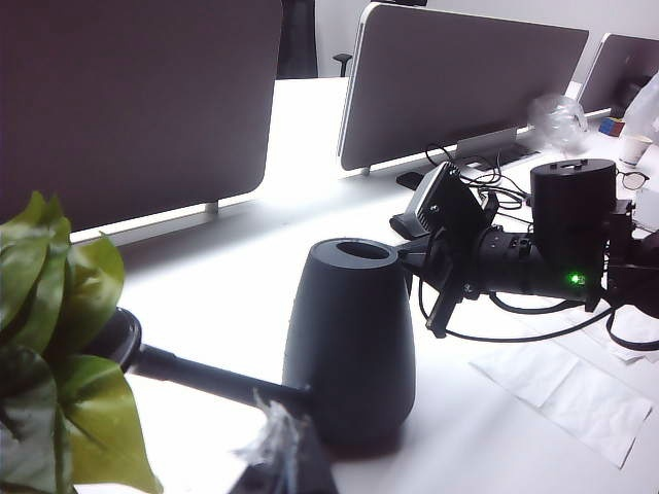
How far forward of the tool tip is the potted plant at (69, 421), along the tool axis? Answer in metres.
0.059 metres
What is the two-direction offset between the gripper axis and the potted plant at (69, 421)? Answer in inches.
Left by 3.7 inches, then down by 2.6 inches
